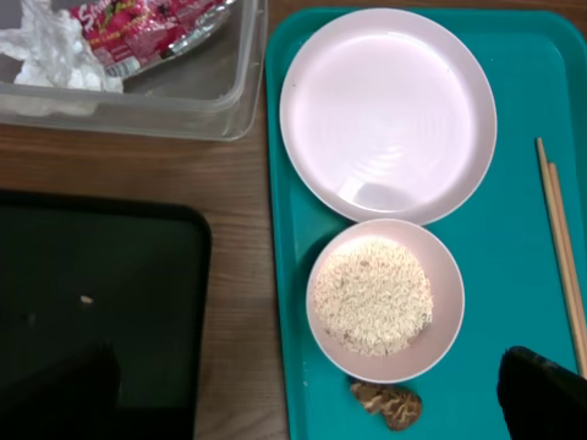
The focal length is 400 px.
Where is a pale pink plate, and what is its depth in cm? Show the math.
Pixel: (389, 110)
Edges: (279, 110), (497, 122)
Apparent span = √((497 − 279)² + (122 − 110)²) = 218 px
True span ≈ 18.8 cm
Depth = focal length × true span / apparent span = 400 × 18.8 / 218 = 34.5 cm
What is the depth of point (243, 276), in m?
0.327
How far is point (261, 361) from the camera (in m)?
0.325
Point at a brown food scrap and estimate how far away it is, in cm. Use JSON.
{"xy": [389, 403], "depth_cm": 30.4}
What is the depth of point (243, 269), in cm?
32.8
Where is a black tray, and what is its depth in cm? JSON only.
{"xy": [53, 304], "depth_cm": 30.3}
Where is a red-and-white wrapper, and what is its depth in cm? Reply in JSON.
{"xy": [151, 25], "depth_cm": 28.7}
